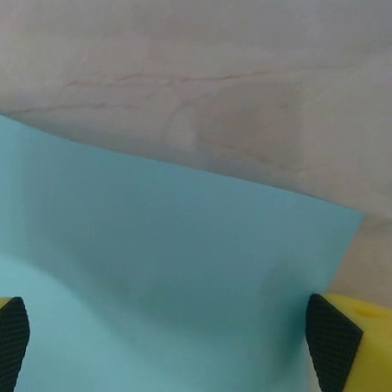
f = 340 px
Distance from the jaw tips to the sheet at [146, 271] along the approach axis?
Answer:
About 1.3 centimetres
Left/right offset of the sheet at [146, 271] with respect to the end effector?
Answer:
Left 0.5 centimetres
